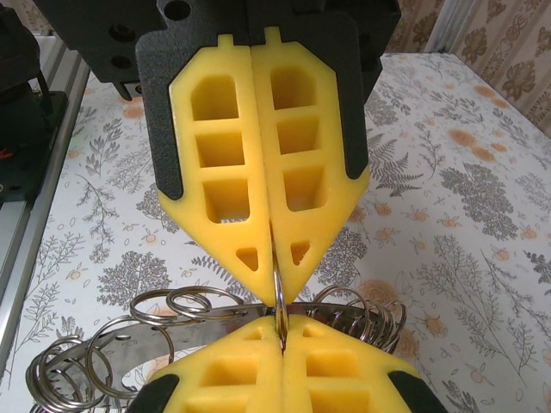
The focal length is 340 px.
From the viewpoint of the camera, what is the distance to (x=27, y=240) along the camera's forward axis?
0.322 m

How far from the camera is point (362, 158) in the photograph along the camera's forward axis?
8.4 cm

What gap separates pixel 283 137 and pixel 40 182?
386 mm

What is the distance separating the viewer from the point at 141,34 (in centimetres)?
9.5

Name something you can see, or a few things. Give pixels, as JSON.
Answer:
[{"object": "large flat silver-grey metal keyring", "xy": [191, 334]}]

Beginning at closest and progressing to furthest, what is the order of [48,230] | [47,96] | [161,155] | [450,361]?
[161,155], [450,361], [48,230], [47,96]

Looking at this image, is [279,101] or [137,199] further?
[137,199]

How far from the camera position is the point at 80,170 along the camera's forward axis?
1.265 feet

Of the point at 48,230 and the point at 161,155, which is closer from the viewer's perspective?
the point at 161,155

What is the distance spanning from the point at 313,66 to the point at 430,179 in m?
0.403

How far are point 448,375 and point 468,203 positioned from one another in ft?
0.725

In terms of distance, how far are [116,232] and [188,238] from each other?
7.2 centimetres

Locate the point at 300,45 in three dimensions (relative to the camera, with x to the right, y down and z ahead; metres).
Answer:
(0.006, -0.039, 0.081)

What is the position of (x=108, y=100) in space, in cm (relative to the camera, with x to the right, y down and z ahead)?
(-24.5, -15.3, 48.0)

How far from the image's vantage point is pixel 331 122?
0.268ft

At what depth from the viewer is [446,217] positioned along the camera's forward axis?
15.59 inches

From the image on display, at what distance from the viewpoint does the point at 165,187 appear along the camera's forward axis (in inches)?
3.11

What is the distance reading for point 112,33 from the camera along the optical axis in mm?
94
